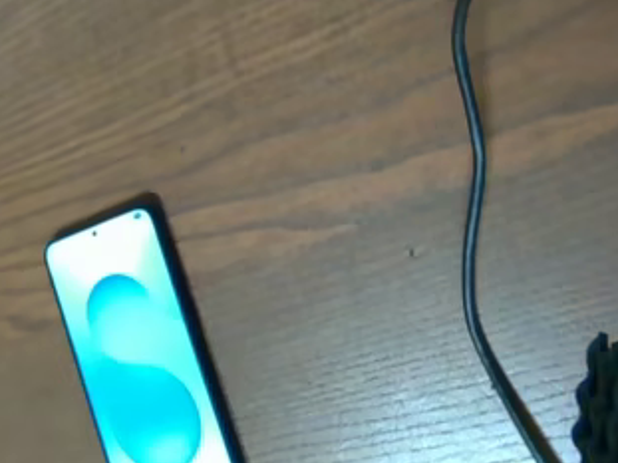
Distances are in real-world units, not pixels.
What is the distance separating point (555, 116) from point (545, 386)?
0.106 m

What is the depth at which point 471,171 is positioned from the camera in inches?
10.64

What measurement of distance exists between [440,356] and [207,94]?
15.9 cm

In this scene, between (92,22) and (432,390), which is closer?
(432,390)

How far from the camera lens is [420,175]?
27.7 centimetres

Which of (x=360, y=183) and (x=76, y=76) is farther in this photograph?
(x=76, y=76)

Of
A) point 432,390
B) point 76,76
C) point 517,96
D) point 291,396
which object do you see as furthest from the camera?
point 76,76

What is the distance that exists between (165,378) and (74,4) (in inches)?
7.87

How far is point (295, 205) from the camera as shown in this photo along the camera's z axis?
0.295 m

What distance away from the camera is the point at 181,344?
310 millimetres

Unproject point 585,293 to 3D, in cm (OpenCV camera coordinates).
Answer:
(10.5, 2.3, 26.1)

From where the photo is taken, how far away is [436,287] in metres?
0.279

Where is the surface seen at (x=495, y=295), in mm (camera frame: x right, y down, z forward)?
(74, 25, 272)

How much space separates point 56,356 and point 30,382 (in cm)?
2.6

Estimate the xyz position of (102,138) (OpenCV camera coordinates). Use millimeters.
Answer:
(-108, -49, 325)

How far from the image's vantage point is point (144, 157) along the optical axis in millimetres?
318

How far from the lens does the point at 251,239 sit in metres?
0.304

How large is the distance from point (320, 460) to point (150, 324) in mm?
102

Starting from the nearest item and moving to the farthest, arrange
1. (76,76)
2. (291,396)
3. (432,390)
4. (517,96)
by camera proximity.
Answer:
(517,96)
(432,390)
(291,396)
(76,76)

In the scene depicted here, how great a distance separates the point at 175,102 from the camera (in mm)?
311

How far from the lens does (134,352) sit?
32.0cm

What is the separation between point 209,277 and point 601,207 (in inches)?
6.73

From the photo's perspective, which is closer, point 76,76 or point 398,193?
point 398,193
